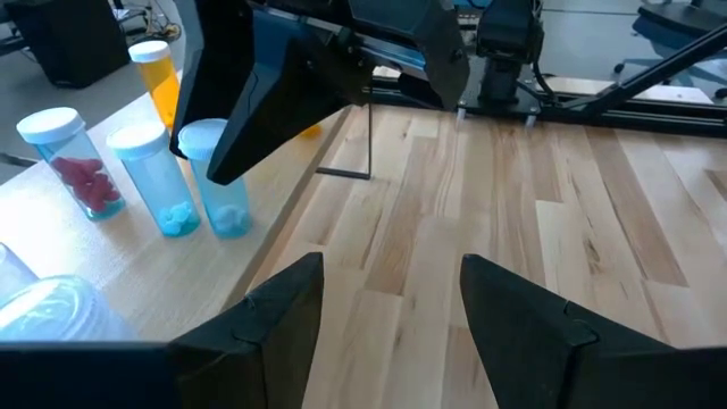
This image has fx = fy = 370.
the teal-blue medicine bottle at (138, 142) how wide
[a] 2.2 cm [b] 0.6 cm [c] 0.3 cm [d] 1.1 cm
a
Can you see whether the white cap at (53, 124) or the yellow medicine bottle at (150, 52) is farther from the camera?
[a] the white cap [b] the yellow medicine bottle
b
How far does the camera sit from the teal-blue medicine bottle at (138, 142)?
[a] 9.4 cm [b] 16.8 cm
b
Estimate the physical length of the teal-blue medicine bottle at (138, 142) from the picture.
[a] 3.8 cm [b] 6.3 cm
b
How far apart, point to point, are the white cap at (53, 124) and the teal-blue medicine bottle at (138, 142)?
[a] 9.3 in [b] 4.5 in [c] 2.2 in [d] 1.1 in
c
